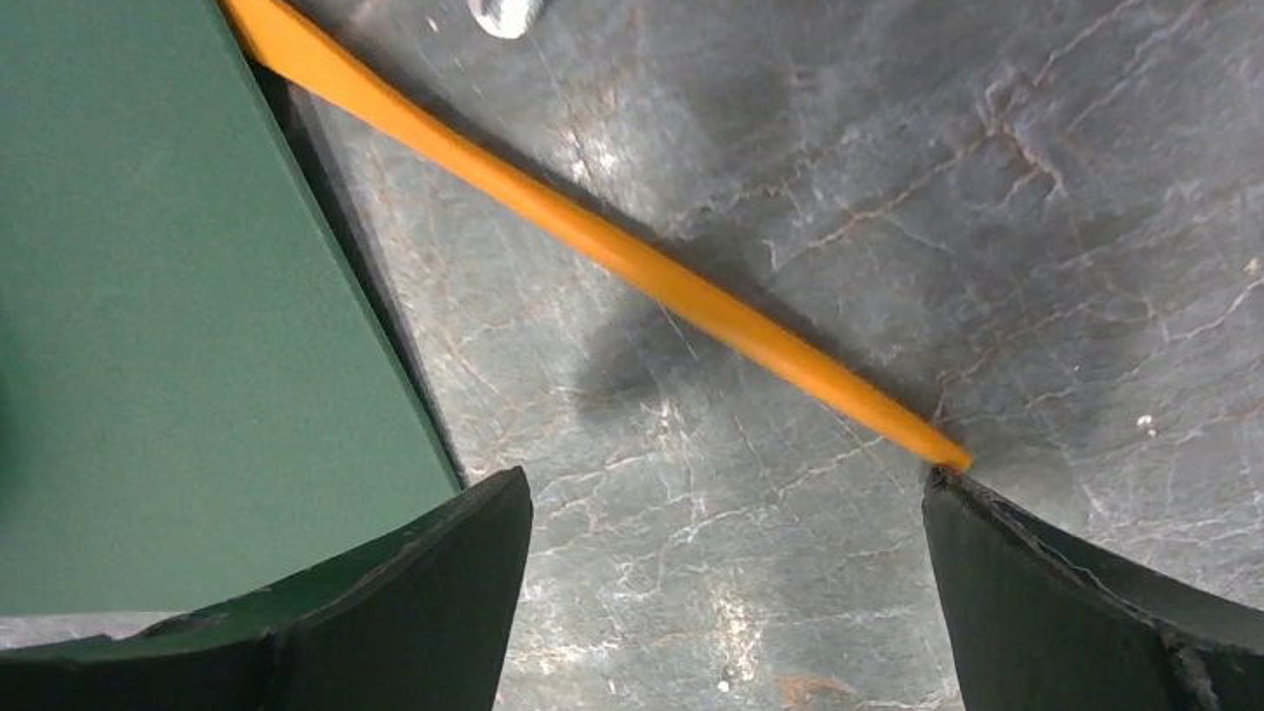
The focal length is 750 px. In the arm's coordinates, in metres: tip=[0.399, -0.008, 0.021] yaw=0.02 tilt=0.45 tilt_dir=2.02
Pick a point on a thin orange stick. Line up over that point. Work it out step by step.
Thin orange stick: pixel (289, 46)
Spot straight below the gripper: (738, 450)
Gap right in the image: about -0.080 m
Gap up in the image: about 0.079 m
Image right, in the arm's axes = (cos(yaw), sin(yaw)) = (cos(0.02), sin(0.02)) = (1.000, 0.020)
Image up, in the arm's axes = (-sin(yaw), cos(yaw)) = (-0.020, 1.000)
Move = gap right * image right + gap up * image up = -0.080 * (1.000, 0.020) + 0.079 * (-0.020, 1.000) = (-0.082, 0.077) m
Goal = tip + move = (0.399, -0.008) + (-0.082, 0.077) = (0.317, 0.069) m
Length of the move = sqrt((-0.082)^2 + 0.077^2) = 0.112 m
Lined up before the move (within 0.02 m)? 0.112 >= 0.02, so no
